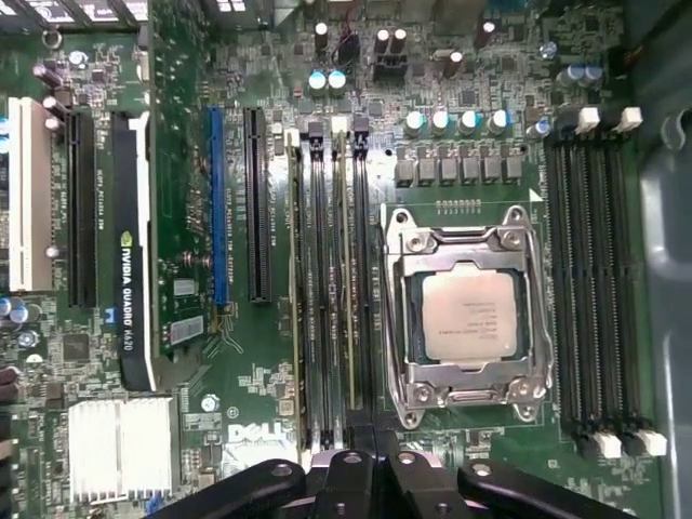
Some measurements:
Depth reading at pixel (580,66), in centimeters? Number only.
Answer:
20.3
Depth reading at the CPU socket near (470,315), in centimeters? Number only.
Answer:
19.6
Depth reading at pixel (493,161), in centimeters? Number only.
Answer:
20.1
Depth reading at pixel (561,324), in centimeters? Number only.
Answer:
20.2
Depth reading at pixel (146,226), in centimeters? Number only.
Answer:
13.2
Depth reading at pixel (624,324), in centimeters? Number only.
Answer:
20.3
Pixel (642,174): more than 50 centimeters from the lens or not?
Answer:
no
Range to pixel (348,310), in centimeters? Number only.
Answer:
19.9
